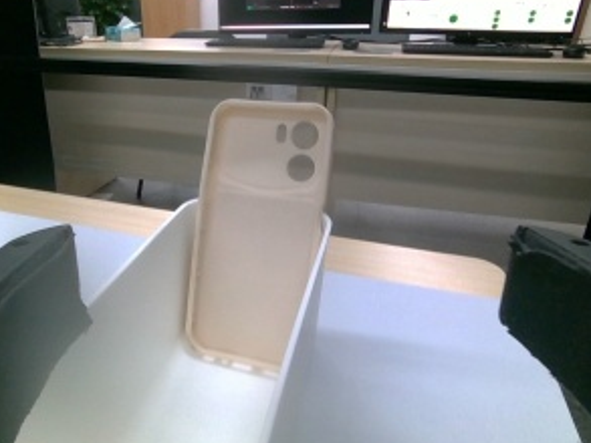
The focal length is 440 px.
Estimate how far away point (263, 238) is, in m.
0.284
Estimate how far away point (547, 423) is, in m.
0.250
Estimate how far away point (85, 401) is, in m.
0.200
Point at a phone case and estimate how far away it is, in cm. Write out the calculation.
Pixel: (269, 145)
Edge pixels: (242, 361), (274, 103)
Size in pixels = sqrt((274 - 242)^2 + (361 - 103)^2) = 260 px
True size ≈ 16.9 cm
Depth = focal length * true size / size in pixels = 440 * 16.9 / 260 = 28.6 cm
